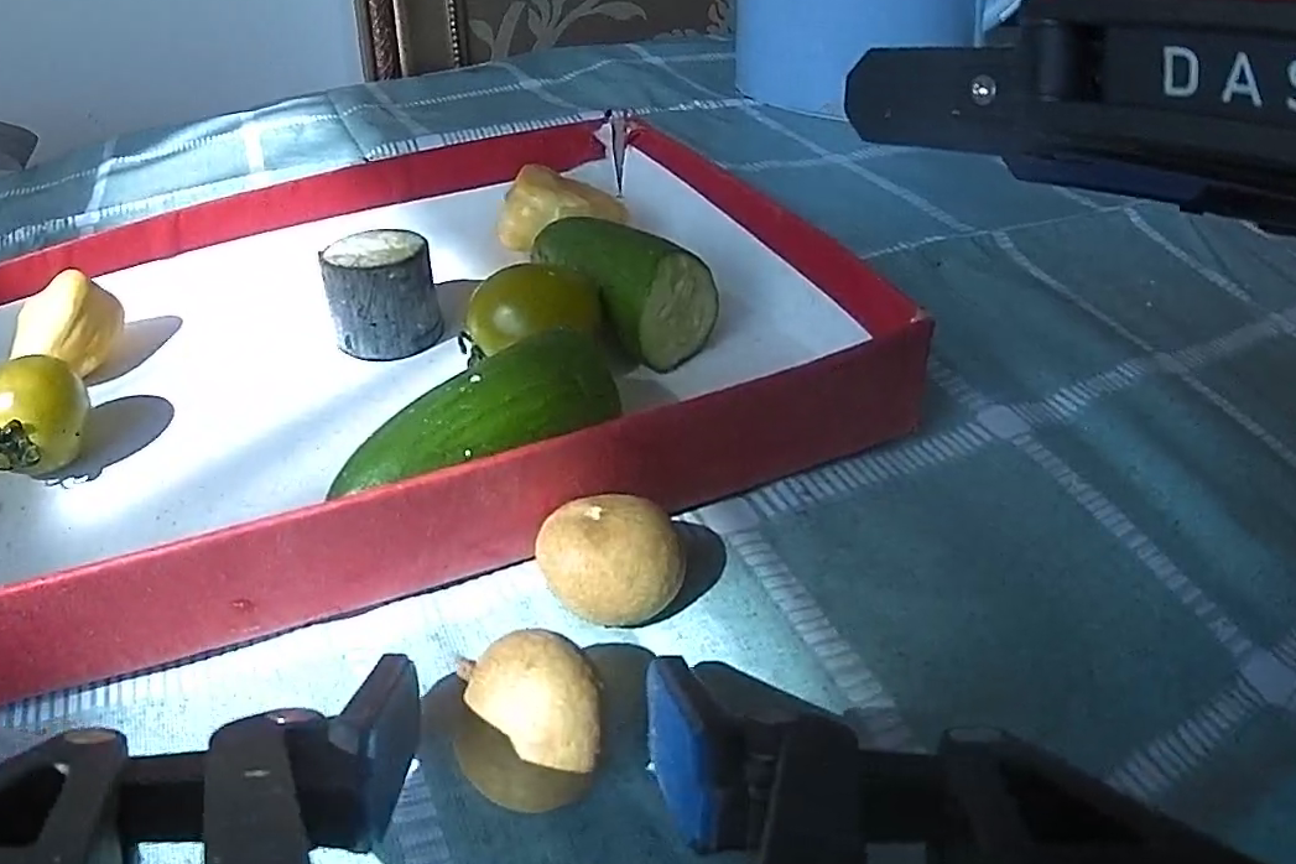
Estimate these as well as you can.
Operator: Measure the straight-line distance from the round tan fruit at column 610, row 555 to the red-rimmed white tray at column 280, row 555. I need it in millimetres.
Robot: 64 millimetres
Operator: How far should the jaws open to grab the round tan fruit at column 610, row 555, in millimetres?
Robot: 29 millimetres
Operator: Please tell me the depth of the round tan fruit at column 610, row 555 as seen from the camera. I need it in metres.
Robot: 0.176 metres
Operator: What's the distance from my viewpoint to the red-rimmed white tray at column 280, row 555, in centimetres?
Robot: 17.4 centimetres
